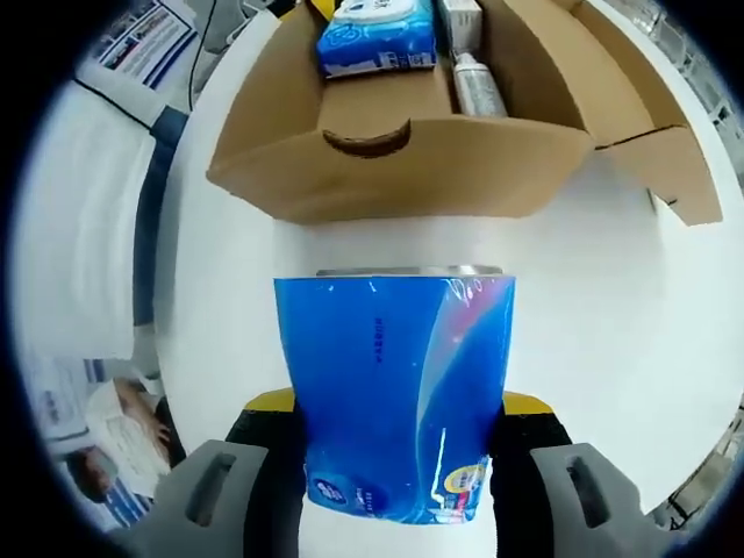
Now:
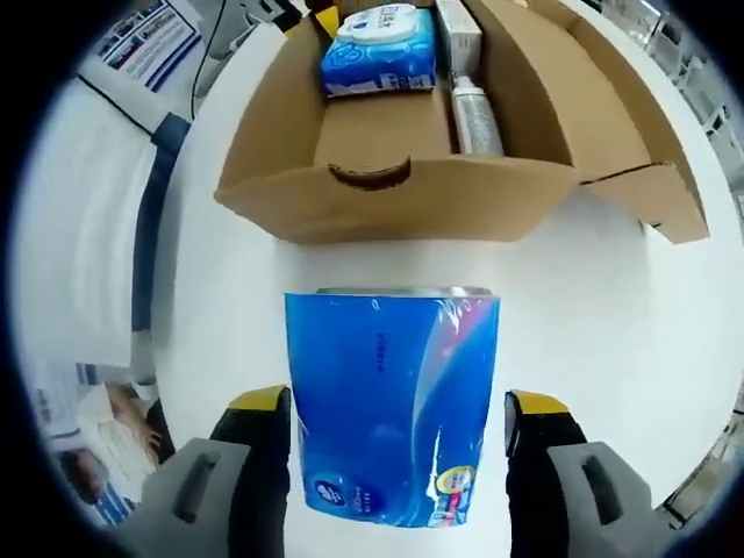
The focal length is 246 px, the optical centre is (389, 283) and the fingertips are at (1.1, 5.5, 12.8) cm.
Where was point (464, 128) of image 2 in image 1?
[468, 102]
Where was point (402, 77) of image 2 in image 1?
[402, 55]
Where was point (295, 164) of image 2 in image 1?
[288, 135]
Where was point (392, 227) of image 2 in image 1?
[394, 201]
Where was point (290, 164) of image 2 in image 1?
[283, 137]
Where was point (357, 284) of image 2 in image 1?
[360, 265]
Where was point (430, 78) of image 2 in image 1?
[431, 56]
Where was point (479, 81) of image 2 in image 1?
[482, 58]
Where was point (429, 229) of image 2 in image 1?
[434, 204]
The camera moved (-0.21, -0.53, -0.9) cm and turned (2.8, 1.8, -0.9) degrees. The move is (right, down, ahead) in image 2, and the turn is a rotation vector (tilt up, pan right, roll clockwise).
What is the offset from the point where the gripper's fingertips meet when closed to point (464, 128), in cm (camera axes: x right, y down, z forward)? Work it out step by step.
In image 1: (468, 102)
Lens distortion: too large to triangulate
Depth by eye: about 13.4 cm
Right of the camera: about 5.0 cm
Down from the camera: about -10.3 cm
From the fingertips = (right, down, depth) - fingertips = (5.0, -10.3, 13.4) - (1.1, 5.5, 12.8) = (3.9, -15.8, 0.6) cm
Would closing now pinch that exact spot? no
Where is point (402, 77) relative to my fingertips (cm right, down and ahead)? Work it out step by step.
In image 1: (402, 55)
Lens distortion: too large to triangulate
Depth by eye: about 15.2 cm
Right of the camera: about 1.1 cm
Down from the camera: about -17.3 cm
From the fingertips = (right, down, depth) - fingertips = (1.1, -17.3, 15.2) - (1.1, 5.5, 12.8) = (0.0, -22.8, 2.4) cm
Would closing now pinch that exact spot? no
